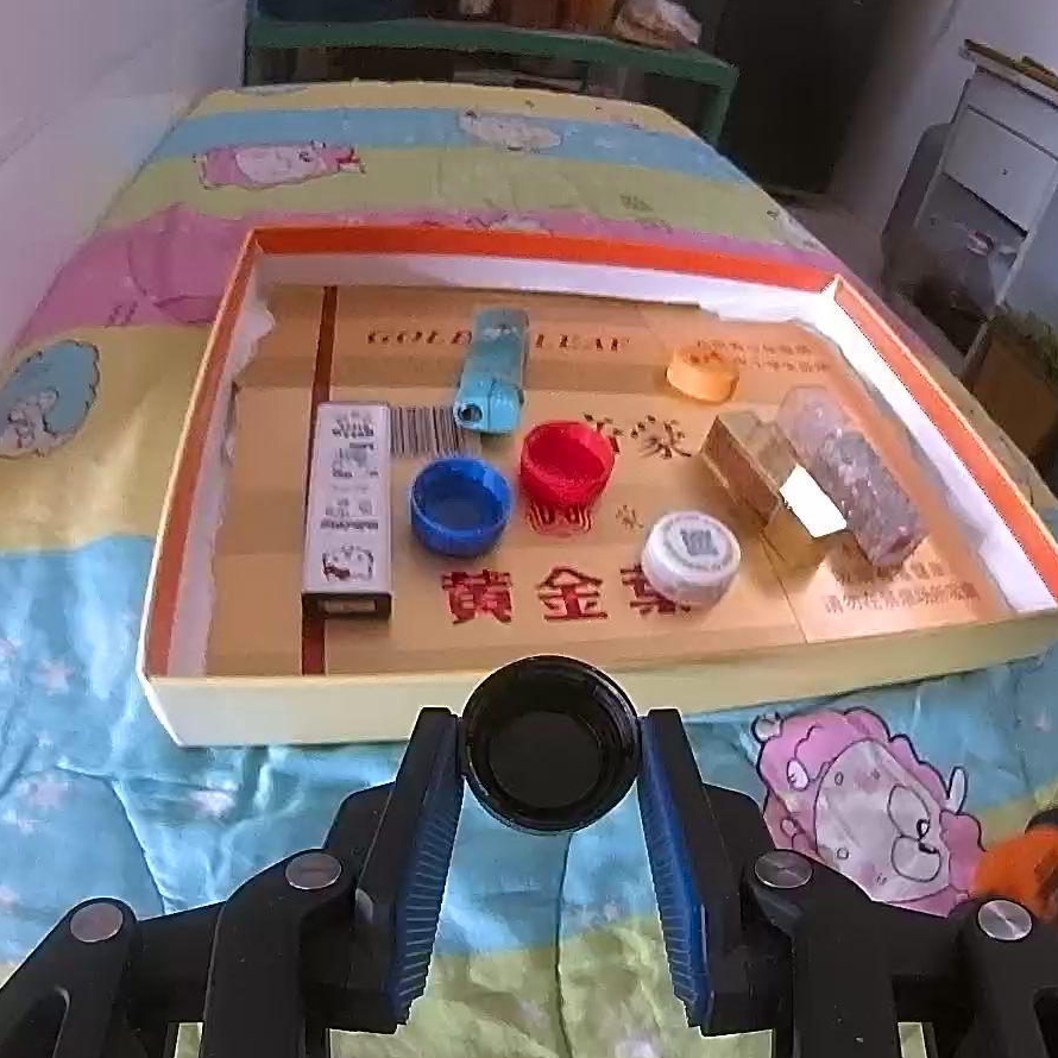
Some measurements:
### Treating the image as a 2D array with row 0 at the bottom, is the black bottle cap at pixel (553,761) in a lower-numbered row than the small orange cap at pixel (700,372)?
yes

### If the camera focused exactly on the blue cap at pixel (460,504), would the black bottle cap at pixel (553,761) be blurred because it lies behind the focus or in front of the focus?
in front of the focus

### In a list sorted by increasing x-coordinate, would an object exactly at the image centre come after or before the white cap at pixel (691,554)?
before

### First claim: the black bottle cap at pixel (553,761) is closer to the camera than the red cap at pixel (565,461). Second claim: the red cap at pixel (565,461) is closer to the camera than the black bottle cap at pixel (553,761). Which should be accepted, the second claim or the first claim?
the first claim

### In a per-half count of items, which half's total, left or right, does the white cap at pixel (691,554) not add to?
left

